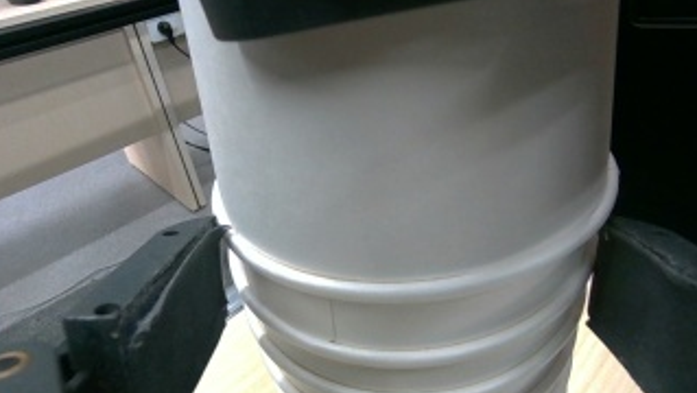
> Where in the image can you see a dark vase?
No dark vase in this image.
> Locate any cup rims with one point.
<409, 348>
